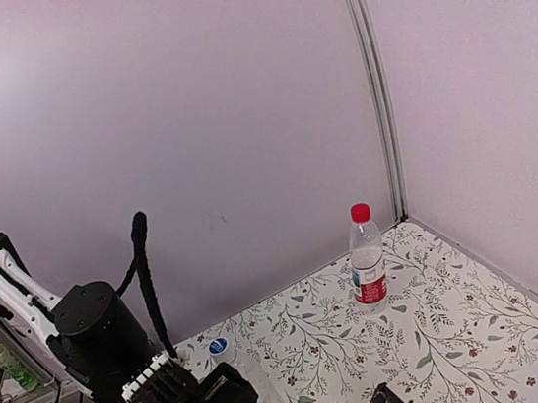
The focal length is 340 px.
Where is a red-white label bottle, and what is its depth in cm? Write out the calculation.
Pixel: (368, 258)
Opposite edges: (349, 258), (383, 255)
Size in the image = √((383 − 349)² + (258 − 255)²) = 34 px
Real size ≈ 5.9 cm
Depth = focal length × real size ÷ size in the image = 340 × 5.9 ÷ 34 = 59.0 cm
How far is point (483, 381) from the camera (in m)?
0.414
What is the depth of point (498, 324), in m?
0.479
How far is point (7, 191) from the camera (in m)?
0.517
